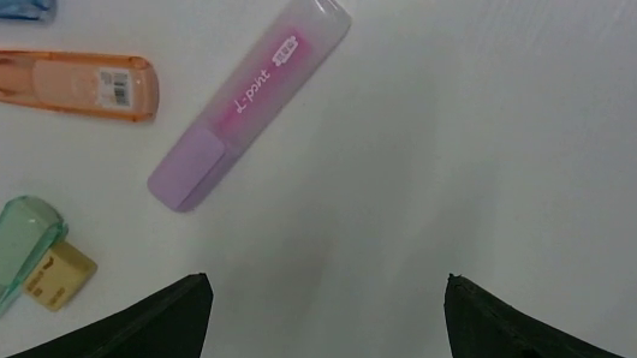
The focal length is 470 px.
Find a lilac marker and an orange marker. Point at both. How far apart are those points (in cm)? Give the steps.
Lilac marker: at (250, 96), depth ≈ 19.5 cm
Orange marker: at (58, 82), depth ≈ 19.7 cm
Gap in the image plane ≈ 8.3 cm
Depth gap = 19.7 − 19.5 = 0.2 cm
Distance = √(gap in the image plane² + depth gap²) = √(8.3² + 0.2²) = 8.3 cm
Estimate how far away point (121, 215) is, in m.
0.233
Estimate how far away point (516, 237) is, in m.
0.226
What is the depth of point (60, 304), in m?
0.243
